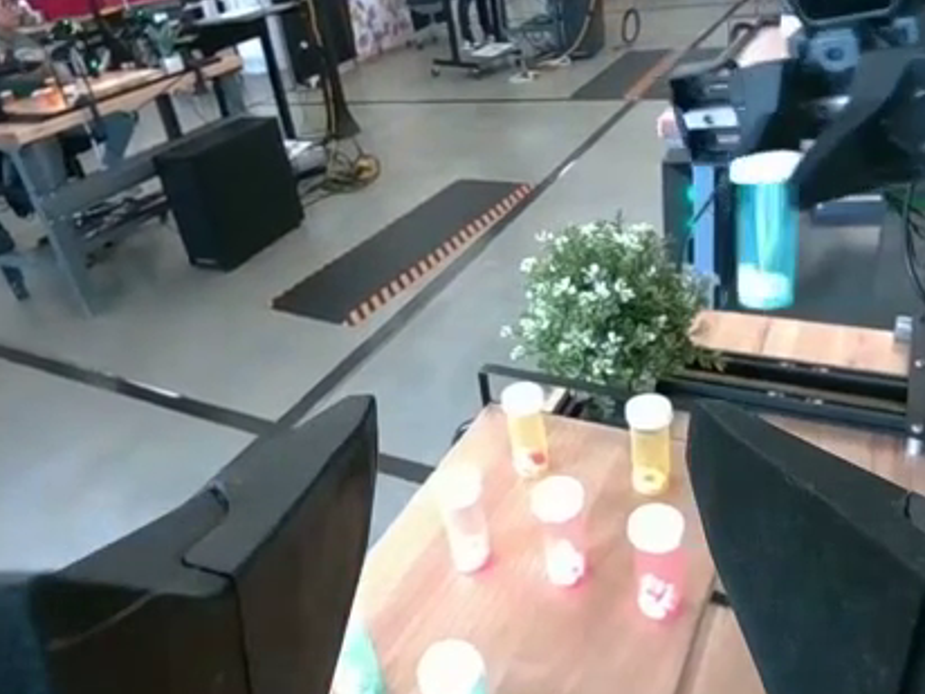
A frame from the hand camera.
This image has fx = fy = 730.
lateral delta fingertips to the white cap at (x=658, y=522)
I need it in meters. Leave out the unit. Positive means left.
-0.079
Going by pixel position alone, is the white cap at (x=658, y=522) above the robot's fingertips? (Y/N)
N
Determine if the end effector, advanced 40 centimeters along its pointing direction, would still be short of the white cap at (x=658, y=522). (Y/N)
N
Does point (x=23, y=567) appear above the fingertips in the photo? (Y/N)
N
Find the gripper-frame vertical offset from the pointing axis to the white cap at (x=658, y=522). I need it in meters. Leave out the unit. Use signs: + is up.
-0.172
